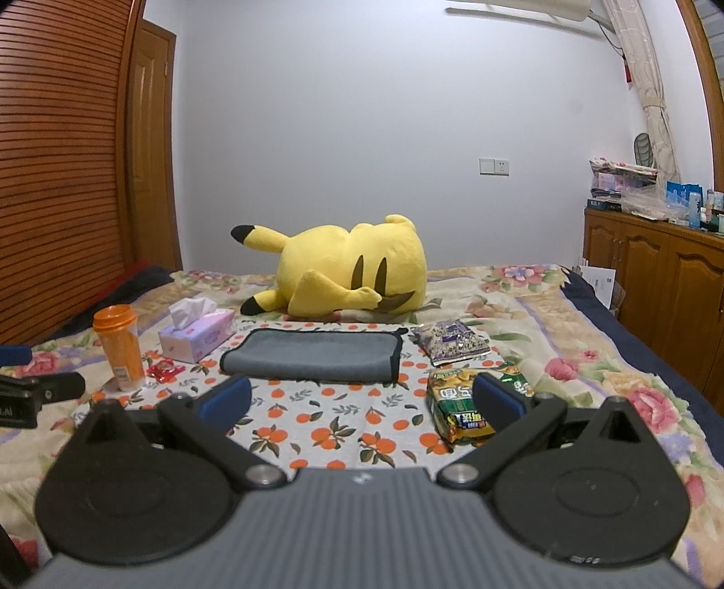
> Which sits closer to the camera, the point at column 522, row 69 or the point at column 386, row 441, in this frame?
the point at column 386, row 441
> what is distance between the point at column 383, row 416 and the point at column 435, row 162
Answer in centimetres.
around 163.0 cm
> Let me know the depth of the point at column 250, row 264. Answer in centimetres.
around 204.3 cm
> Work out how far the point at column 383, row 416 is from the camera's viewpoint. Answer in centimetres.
around 42.9 cm
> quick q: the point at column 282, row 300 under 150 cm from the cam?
yep
